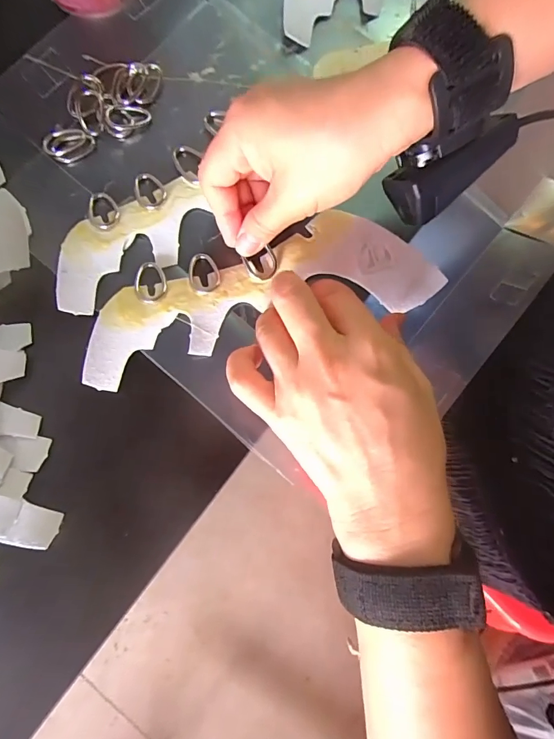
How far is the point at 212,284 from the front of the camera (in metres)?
0.258

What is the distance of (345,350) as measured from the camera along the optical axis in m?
0.184

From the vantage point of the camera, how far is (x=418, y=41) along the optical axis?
0.171m

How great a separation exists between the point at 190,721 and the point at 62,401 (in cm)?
75.1

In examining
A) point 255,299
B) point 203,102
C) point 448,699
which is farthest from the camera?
point 203,102

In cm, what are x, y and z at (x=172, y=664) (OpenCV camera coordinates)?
(-22.4, 63.3, 89.0)

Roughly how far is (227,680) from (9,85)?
106.9 centimetres

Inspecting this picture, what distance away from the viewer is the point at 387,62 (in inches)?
7.03

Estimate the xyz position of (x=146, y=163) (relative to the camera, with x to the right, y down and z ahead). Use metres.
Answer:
(-0.088, -0.138, 0.279)

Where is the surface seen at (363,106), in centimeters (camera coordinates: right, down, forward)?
(3.8, -11.5, 18.0)

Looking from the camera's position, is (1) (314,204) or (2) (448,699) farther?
(1) (314,204)

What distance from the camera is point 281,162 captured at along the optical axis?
202 millimetres

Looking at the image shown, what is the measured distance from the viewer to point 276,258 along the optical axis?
0.262 m

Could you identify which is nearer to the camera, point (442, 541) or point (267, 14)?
point (442, 541)

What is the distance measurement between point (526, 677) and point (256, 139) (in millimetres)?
752

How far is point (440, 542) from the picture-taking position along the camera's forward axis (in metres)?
0.170

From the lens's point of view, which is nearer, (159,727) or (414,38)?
(414,38)

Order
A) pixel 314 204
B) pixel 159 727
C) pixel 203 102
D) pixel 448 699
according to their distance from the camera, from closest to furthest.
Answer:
1. pixel 448 699
2. pixel 314 204
3. pixel 203 102
4. pixel 159 727

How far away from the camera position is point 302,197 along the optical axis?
21.2cm

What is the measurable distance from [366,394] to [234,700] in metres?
1.011

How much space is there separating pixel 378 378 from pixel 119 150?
23.6 centimetres

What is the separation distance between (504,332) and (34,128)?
12.97 inches

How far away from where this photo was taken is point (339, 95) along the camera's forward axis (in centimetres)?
18.2
